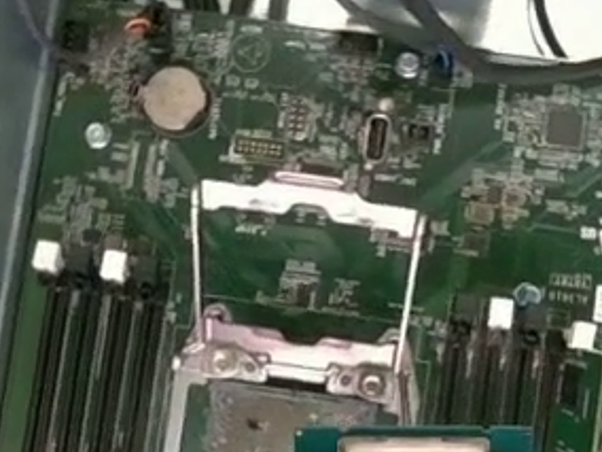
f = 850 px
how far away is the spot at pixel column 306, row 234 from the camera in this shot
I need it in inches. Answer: Approximately 10.4 inches.
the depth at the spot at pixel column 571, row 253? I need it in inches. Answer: Approximately 10.1 inches.
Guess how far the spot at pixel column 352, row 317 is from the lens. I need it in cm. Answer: Approximately 26.1 centimeters.
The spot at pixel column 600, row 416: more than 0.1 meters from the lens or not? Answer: Yes.
